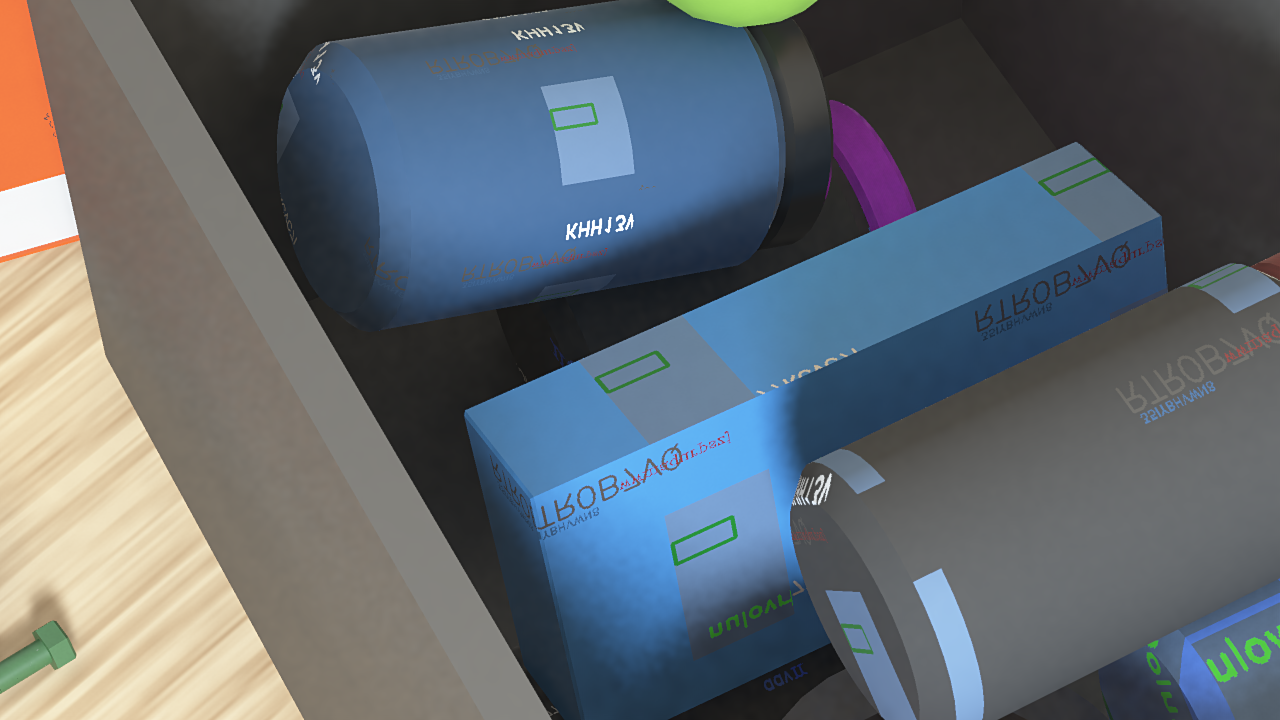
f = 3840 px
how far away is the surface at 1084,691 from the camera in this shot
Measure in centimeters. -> 107.6 centimeters.
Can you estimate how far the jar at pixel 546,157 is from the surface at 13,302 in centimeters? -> 23.8 centimeters.
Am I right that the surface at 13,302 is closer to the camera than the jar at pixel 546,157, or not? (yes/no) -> No.
